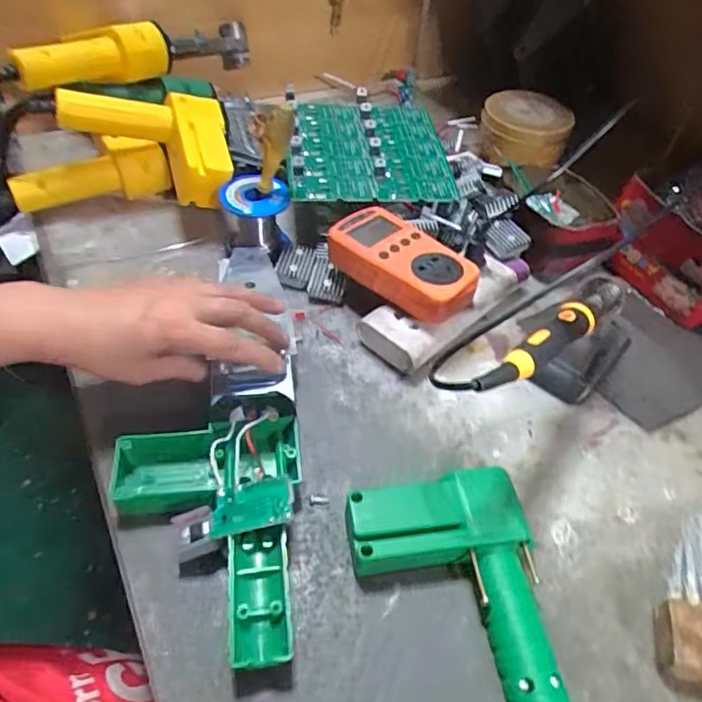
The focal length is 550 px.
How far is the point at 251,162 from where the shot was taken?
1.823 feet

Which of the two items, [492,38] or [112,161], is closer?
[112,161]

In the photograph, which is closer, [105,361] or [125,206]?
[105,361]

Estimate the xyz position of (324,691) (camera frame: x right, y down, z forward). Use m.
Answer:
(-0.015, 0.187, 0.303)

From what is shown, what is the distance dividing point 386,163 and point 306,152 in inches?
3.14

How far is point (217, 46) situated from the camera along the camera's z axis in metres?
0.639

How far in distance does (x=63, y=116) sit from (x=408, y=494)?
44.5 centimetres

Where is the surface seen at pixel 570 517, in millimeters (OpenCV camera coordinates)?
(153, 116, 384)

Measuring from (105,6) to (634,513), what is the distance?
0.706m

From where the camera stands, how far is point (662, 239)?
49.0 centimetres

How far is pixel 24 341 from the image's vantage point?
35.1 cm

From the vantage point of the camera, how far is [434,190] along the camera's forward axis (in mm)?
532

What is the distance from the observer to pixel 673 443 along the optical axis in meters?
0.432

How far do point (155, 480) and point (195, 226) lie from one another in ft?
0.936

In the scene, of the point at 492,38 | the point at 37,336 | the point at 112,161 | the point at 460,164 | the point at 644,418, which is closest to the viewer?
the point at 37,336

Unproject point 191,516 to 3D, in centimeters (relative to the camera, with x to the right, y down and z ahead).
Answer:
(-9.9, 10.2, 34.1)

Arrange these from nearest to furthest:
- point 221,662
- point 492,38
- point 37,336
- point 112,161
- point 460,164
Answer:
point 221,662, point 37,336, point 112,161, point 460,164, point 492,38

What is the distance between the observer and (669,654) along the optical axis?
31.3 centimetres

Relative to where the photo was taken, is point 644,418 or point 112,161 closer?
point 644,418

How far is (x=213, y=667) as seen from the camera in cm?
30.4

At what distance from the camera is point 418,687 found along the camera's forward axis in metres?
0.309

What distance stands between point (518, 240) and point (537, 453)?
20.5cm

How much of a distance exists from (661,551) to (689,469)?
8.0 cm
